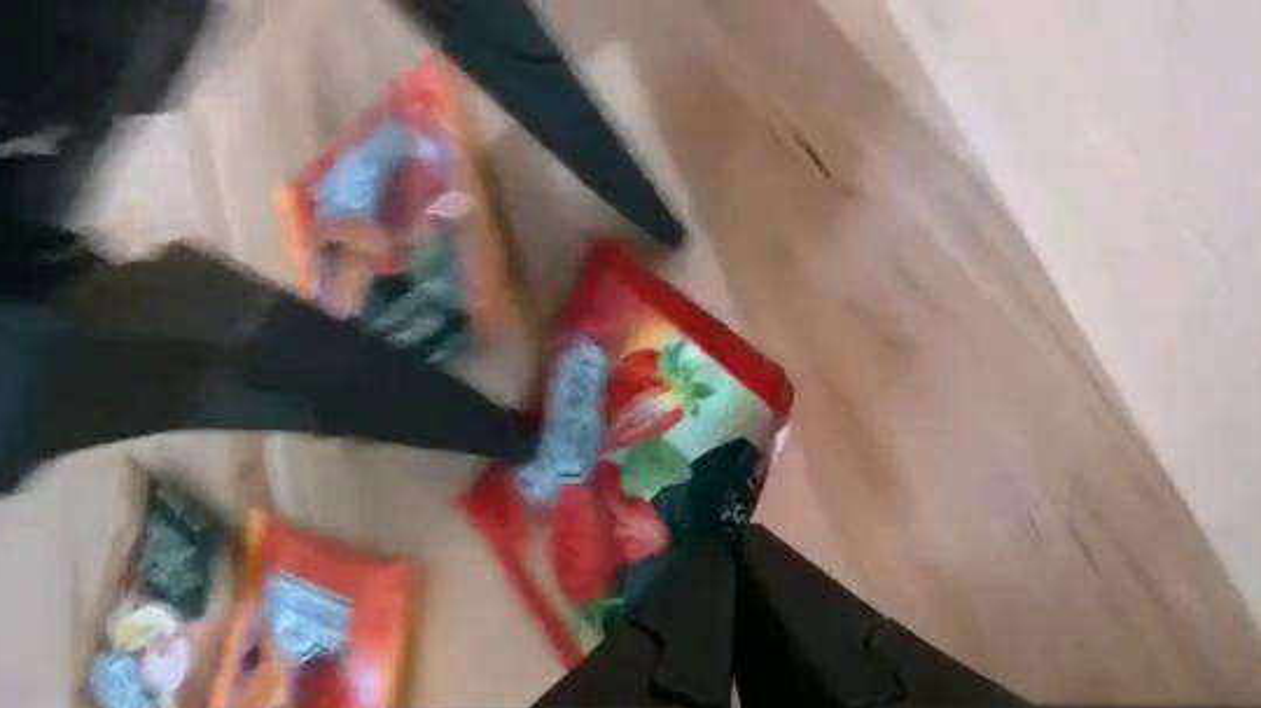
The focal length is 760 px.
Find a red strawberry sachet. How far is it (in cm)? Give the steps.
Position in the image: (662, 405)
Edges: (545, 629), (705, 314)
Apparent size = sqrt((705 - 545)^2 + (629 - 314)^2) = 353 px
True size: about 6.5 cm
Depth = focal length * true size / apparent size = 760 * 6.5 / 353 = 14.0 cm
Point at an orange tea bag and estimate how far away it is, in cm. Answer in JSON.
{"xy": [318, 634], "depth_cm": 16.8}
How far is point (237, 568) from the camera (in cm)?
19.0
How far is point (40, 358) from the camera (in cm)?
11.0
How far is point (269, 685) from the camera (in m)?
0.175
